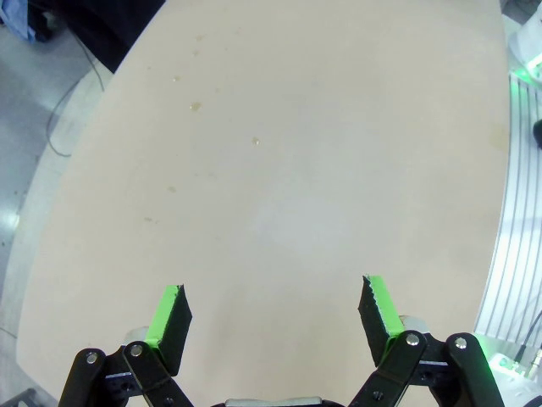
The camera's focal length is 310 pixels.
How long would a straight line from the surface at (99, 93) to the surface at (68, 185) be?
139.2 cm

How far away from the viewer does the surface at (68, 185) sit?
38.1 cm

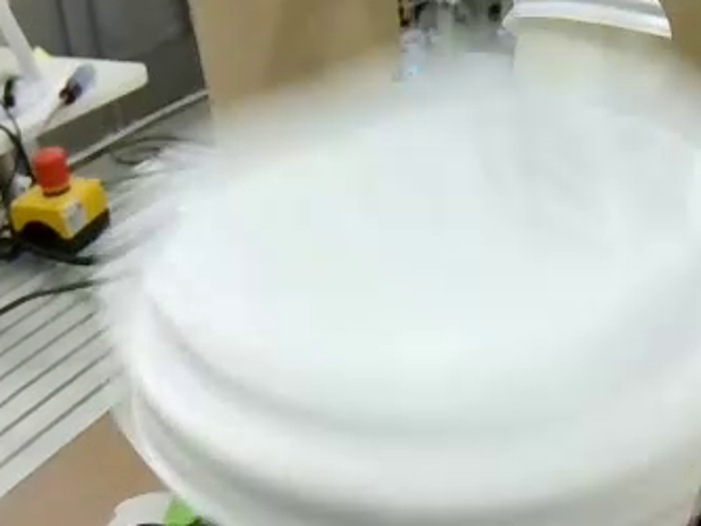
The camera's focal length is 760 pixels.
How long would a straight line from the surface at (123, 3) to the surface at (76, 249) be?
298.2 cm

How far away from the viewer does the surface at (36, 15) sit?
303.8 cm

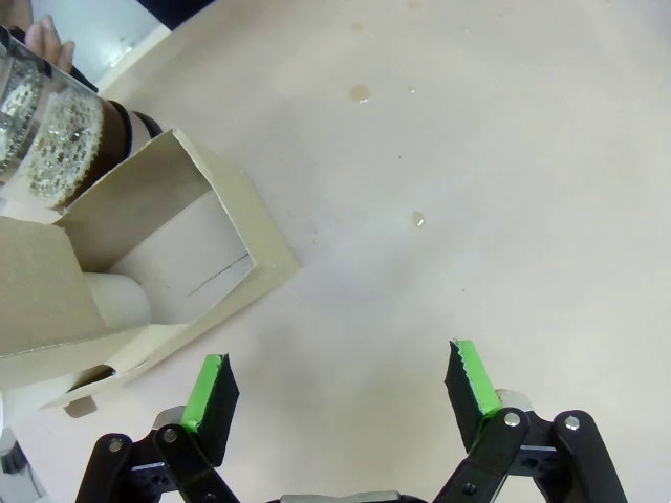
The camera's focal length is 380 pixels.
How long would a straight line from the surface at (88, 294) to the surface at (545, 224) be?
27.4 cm

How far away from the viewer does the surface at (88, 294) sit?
16.4 cm

